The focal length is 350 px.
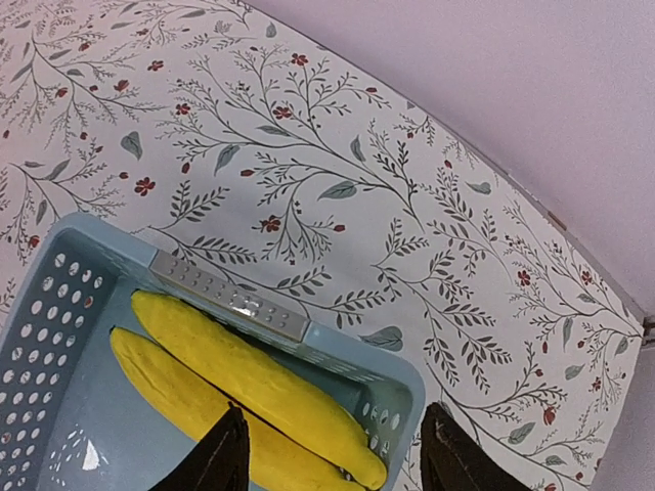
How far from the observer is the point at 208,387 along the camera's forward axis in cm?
17.8

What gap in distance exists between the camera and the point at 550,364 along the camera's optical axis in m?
0.253

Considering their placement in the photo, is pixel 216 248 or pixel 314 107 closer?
pixel 216 248

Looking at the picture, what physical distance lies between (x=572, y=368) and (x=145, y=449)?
35.7cm

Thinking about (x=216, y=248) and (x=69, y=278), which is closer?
(x=69, y=278)

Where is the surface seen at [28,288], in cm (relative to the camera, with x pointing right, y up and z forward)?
(-15.4, -2.3, 13.1)

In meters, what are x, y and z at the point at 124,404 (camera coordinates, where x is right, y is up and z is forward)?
(-0.139, -0.109, 0.191)

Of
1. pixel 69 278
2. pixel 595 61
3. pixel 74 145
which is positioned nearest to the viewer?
pixel 69 278

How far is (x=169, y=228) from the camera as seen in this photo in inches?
9.43

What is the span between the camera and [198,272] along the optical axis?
151 millimetres

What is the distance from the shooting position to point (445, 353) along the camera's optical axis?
0.243 m

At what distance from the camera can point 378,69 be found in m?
0.330

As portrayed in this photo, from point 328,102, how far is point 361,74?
0.191 ft

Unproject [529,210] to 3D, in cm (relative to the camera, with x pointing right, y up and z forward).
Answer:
(19.7, 3.3, 30.3)

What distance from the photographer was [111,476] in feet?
0.560

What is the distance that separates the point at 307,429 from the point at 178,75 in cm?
31.7

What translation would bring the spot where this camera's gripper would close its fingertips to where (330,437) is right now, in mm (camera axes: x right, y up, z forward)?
(-1, -49, 70)

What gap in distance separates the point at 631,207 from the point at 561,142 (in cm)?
9.8

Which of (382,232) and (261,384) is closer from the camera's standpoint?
(261,384)

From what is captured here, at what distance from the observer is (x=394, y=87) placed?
1.095 feet

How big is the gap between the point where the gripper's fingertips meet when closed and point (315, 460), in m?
0.095

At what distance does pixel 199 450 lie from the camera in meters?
0.068

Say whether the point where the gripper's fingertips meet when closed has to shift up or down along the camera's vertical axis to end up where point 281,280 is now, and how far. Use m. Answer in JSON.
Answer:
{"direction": "up", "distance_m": 0.026}

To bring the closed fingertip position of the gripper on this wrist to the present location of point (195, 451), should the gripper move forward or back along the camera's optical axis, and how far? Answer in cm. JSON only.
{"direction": "back", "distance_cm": 2.6}

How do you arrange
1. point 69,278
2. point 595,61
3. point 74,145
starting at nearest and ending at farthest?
point 69,278
point 595,61
point 74,145

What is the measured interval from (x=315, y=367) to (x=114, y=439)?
6.02 inches

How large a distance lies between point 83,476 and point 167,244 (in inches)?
7.34
